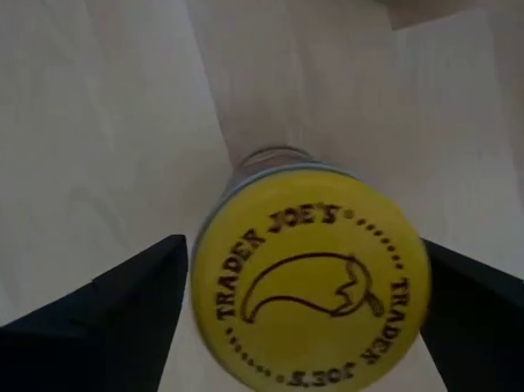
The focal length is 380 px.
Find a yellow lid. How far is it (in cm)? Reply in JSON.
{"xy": [311, 281], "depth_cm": 7.8}
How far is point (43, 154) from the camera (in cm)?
18.3
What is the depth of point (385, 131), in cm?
18.2
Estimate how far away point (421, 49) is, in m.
0.18
